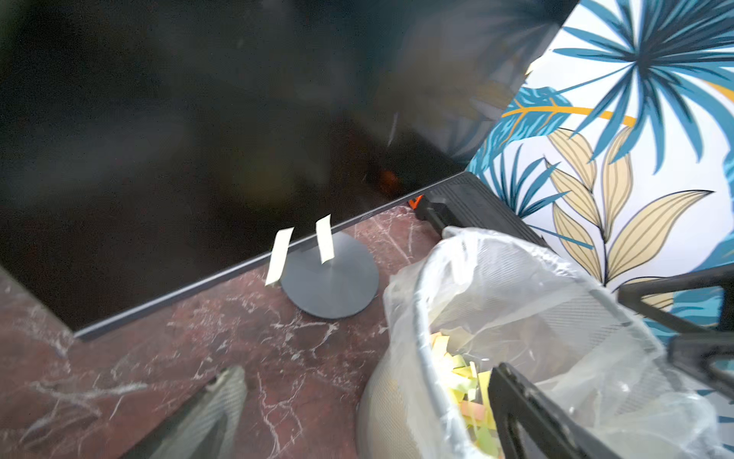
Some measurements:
Let me check the distance from the point at (393,340) to the point at (371,311). In cm, please. Round it. Tell me briefly. Approximately 28 cm.
Tell me the distance from the camera to the point at (359,231). In cm, please. Round it. Tell me briefly. 62 cm.
What's the z-distance of the point at (384,52) from the camera (cm)? Round it. Tell me briefly. Maybe 20 cm.
From this vantage point, how far off is the point at (211,266) (cm)? Round it. Tell me briefly. It's about 24 cm away.
I'd like the distance from the camera to the point at (371,311). In cm, please. Round it. Tell me briefly. I'd estimate 48 cm.
Distance of the point at (596,261) from the lens (cm)? Round it. Tell me briefly. Its depth is about 61 cm.
How far does the camera sit from the point at (589,244) (cm)? Round it. Tell me briefly. Roughly 61 cm.
